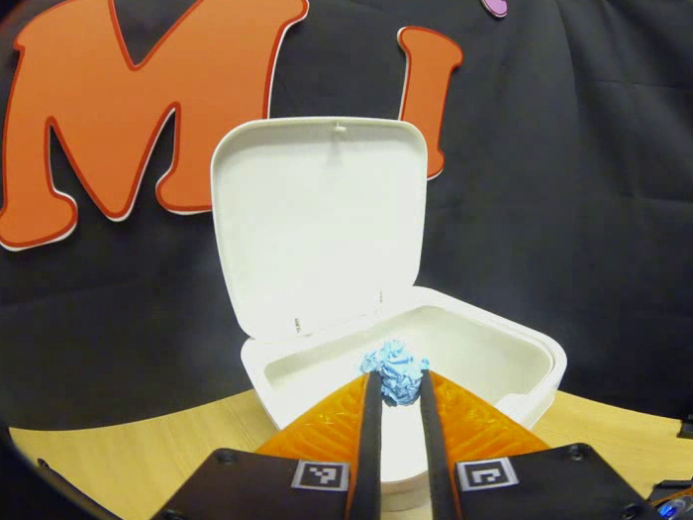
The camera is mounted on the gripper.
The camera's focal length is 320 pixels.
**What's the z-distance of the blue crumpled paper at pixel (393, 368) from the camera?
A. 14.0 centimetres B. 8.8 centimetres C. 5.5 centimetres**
A. 14.0 centimetres

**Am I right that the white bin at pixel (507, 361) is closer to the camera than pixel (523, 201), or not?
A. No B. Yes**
B. Yes

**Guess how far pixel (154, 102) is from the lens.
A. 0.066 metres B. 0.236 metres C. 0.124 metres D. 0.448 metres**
B. 0.236 metres

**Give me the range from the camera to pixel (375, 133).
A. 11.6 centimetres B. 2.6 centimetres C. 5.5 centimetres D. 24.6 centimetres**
D. 24.6 centimetres

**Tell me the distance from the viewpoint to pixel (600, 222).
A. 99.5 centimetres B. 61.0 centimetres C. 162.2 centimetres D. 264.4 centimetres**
B. 61.0 centimetres

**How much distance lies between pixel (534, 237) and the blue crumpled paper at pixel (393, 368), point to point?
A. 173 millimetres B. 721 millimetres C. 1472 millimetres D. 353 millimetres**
B. 721 millimetres

